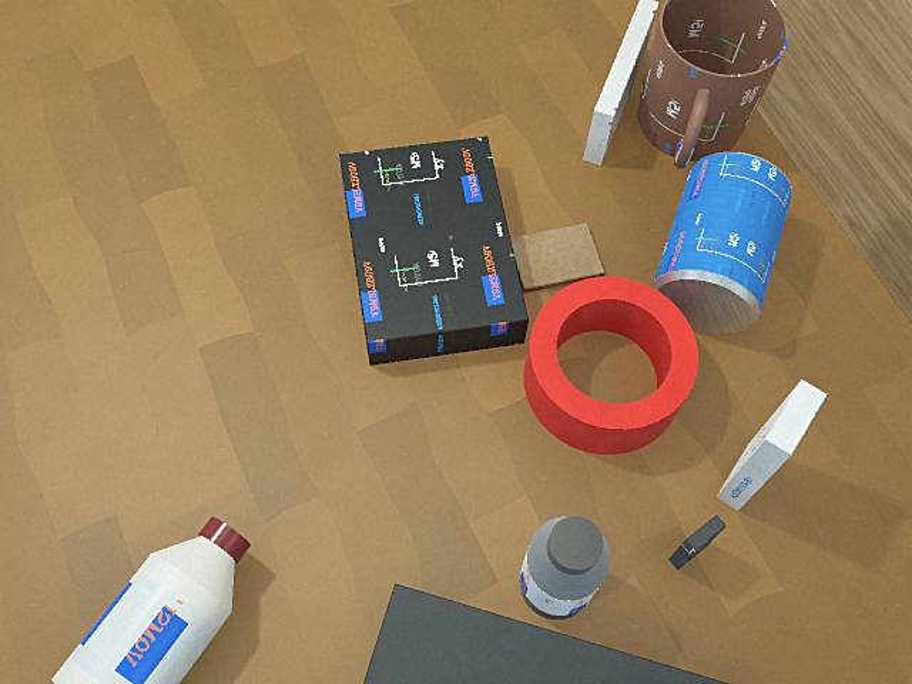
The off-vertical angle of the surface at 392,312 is 90°.
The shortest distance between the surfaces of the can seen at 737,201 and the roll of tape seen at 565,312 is 5 mm.
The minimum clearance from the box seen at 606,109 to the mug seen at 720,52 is 7 mm.
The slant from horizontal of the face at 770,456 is 90°.
